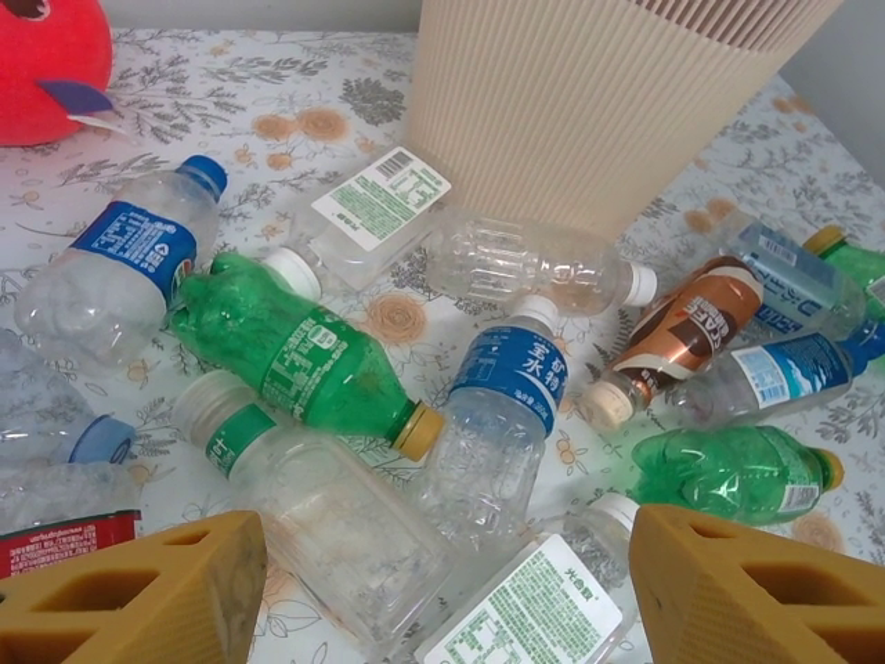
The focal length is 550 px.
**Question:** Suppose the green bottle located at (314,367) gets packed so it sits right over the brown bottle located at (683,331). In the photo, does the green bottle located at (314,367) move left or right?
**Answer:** Right.

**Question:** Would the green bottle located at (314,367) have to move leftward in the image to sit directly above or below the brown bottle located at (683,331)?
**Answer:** No.

